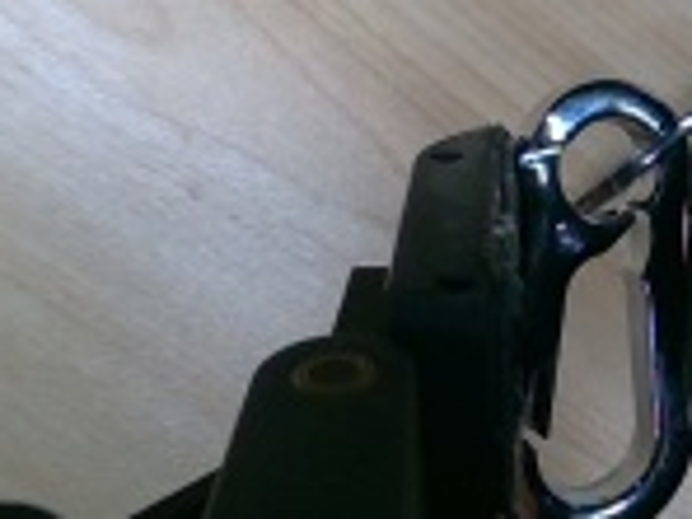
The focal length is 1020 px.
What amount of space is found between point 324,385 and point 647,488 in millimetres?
40

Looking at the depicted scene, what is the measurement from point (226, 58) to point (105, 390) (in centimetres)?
5.2

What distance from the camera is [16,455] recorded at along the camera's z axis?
163 millimetres

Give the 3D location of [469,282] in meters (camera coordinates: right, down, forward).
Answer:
(0.010, 0.002, 0.078)

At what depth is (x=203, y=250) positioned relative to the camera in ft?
0.495

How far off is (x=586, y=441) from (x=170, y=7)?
0.087 metres

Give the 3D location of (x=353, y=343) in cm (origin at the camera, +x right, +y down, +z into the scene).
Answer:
(0.1, 0.6, 7.8)

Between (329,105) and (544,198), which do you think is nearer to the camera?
(544,198)

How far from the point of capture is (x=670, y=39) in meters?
0.134

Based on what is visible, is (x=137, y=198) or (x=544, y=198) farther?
(x=137, y=198)

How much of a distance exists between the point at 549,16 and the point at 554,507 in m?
0.069

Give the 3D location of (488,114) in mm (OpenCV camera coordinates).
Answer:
(20, -20, 141)

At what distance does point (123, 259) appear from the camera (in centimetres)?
15.3

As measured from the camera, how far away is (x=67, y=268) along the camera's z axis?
6.06 inches

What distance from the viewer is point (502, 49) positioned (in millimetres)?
138

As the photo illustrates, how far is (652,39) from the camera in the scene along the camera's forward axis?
0.442 feet

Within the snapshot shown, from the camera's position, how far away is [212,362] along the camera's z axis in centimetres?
15.5

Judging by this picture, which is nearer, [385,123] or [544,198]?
[544,198]

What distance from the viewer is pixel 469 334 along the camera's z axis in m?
0.076

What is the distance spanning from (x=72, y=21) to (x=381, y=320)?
81mm

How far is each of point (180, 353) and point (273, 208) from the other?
0.026 meters
